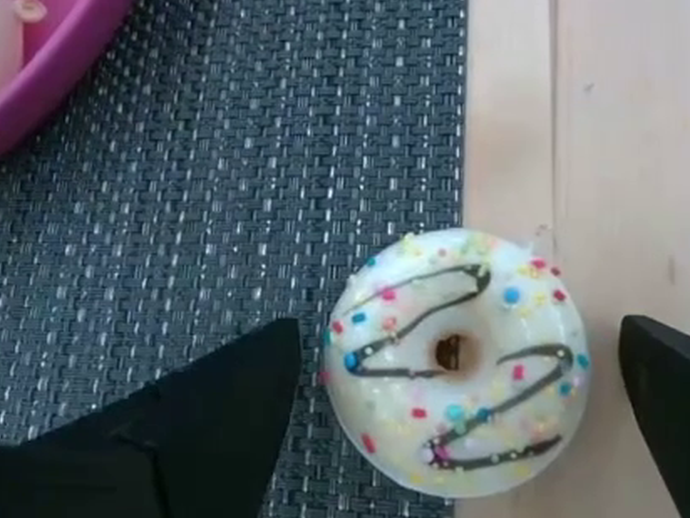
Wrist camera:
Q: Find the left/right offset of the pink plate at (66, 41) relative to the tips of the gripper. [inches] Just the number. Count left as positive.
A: 3.3
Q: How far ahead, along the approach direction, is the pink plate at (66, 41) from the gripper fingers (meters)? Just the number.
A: 0.027
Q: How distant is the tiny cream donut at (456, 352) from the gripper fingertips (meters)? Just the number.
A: 0.009
